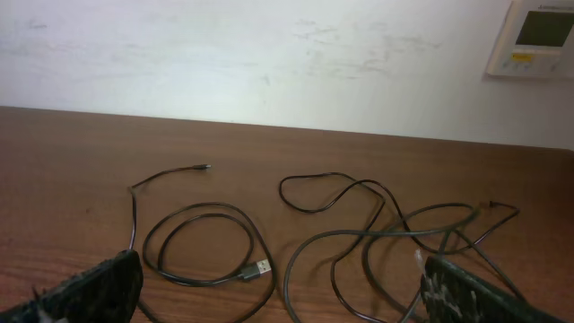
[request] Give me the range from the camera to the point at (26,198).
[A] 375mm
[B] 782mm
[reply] A
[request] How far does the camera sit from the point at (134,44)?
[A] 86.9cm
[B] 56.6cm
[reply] B
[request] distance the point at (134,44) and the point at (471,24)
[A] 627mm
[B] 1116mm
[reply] A
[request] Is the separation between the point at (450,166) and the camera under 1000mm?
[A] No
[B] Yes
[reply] B
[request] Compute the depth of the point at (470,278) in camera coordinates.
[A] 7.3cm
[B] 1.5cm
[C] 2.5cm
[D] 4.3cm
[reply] A
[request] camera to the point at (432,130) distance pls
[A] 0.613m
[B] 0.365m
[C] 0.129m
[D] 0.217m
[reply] A
